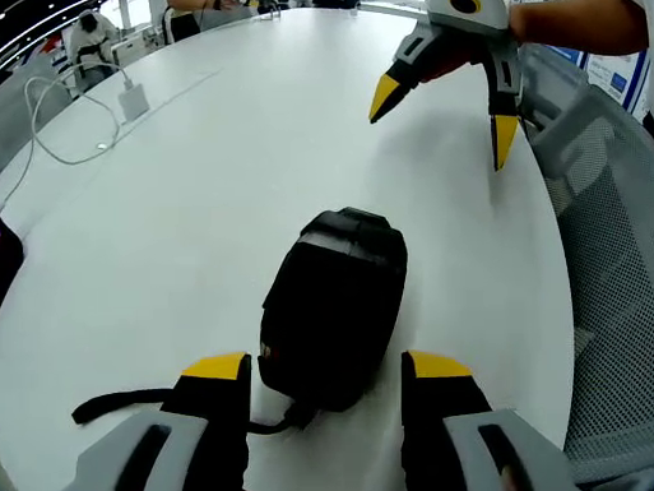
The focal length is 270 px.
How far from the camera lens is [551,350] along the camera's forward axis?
144mm

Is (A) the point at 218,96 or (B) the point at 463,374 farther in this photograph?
(A) the point at 218,96

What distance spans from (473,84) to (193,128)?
1.799ft

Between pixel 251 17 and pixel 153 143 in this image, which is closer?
pixel 153 143

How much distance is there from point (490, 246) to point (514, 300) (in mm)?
52

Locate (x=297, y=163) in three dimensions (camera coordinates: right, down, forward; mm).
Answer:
(-29, -79, 252)

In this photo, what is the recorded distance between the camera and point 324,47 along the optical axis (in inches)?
21.23

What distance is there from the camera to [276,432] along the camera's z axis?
0.115 metres

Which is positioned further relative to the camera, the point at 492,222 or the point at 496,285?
the point at 492,222

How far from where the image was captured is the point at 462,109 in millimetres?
352

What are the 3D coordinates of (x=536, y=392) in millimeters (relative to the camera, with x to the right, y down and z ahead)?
(148, 109, 128)

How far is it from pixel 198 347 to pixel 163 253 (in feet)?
0.281

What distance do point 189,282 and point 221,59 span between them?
0.594 m

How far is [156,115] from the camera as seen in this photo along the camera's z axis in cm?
33.3

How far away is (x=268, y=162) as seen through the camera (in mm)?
252

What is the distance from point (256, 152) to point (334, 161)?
3.24 inches

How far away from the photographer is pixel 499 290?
0.176 meters

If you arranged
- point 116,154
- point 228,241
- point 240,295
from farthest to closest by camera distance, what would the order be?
point 116,154, point 228,241, point 240,295

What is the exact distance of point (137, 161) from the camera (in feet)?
0.859

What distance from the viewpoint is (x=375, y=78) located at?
1.329 feet

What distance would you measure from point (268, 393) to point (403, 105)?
0.379 meters

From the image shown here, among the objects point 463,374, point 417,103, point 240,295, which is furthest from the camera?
point 417,103

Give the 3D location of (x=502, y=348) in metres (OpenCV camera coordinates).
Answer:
(0.122, 0.075, 0.150)
